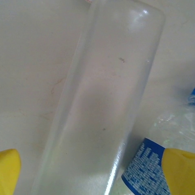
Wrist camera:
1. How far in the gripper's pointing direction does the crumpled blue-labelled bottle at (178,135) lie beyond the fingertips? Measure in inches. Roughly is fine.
2 in
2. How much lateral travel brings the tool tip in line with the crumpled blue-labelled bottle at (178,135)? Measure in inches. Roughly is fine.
right 3 in
